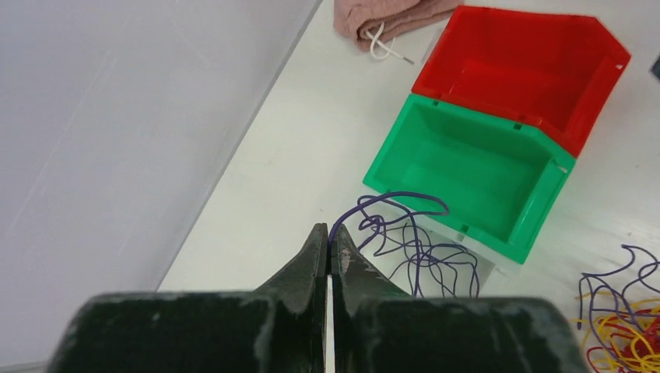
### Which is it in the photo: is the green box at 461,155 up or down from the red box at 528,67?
down

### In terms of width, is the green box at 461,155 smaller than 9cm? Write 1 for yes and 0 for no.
0

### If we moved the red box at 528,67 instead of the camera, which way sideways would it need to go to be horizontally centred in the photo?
left

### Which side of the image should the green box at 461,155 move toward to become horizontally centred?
left

